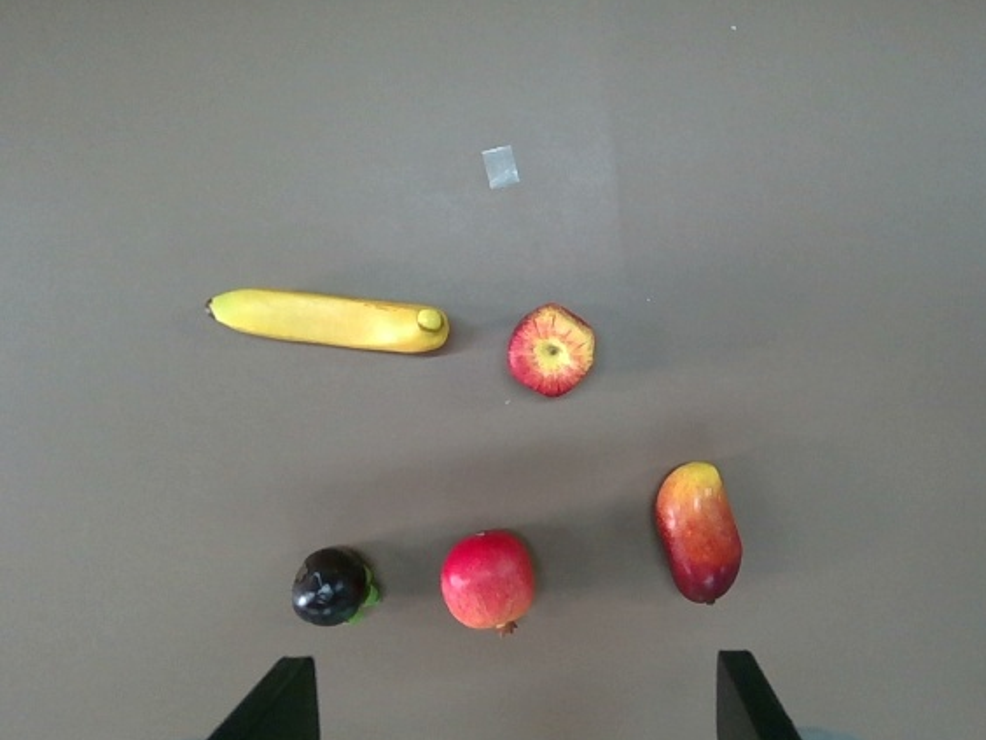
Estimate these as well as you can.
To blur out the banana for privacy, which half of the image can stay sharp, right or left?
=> right
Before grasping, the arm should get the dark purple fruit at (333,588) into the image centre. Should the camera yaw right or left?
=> left
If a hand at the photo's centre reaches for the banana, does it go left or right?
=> left
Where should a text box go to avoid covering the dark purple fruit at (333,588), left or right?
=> right
